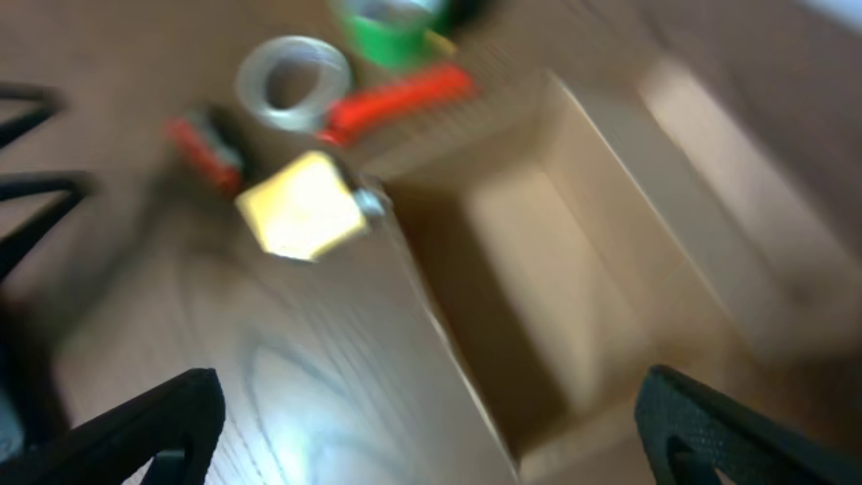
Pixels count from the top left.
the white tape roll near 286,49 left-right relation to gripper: left
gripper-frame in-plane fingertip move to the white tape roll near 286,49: left 14.1 cm and up 6.5 cm
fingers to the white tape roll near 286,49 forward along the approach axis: 39.2 cm
